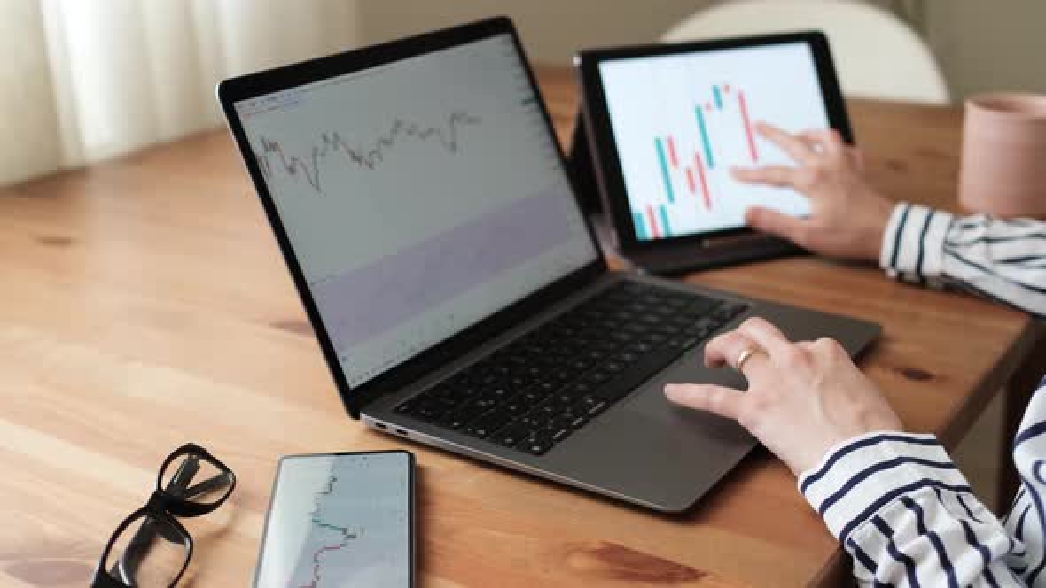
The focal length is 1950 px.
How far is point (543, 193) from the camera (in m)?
1.213
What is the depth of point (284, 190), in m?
1.053
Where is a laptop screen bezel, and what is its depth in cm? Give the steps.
Position in the image: (291, 257)
Edge pixels: (337, 55), (454, 356)
Size in pixels = sqrt((454 - 337)^2 + (356 - 55)^2) = 323 px
Real size: about 18.4 cm
Depth = focal length * real size / size in pixels = 1950 * 18.4 / 323 = 111.1 cm
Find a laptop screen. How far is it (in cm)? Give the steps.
Position in the image: (419, 197)
Edge pixels: (263, 176), (582, 218)
Size in pixels = sqrt((582 - 263)^2 + (218 - 176)^2) = 322 px
Real size: about 18.6 cm
Depth = focal length * real size / size in pixels = 1950 * 18.6 / 322 = 112.6 cm
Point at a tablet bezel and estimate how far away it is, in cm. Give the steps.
Position in the image: (610, 144)
Edge pixels: (596, 165), (830, 52)
Size in pixels = sqrt((830 - 596)^2 + (165 - 52)^2) = 260 px
Real size: about 17.4 cm
Depth = focal length * real size / size in pixels = 1950 * 17.4 / 260 = 130.5 cm
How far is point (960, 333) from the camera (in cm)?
117.8
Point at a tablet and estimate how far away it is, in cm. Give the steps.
Position in the image: (701, 131)
Edge pixels: (598, 185), (832, 64)
Size in pixels = sqrt((832 - 598)^2 + (185 - 64)^2) = 263 px
Real size: about 18.0 cm
Depth = focal length * real size / size in pixels = 1950 * 18.0 / 263 = 133.5 cm
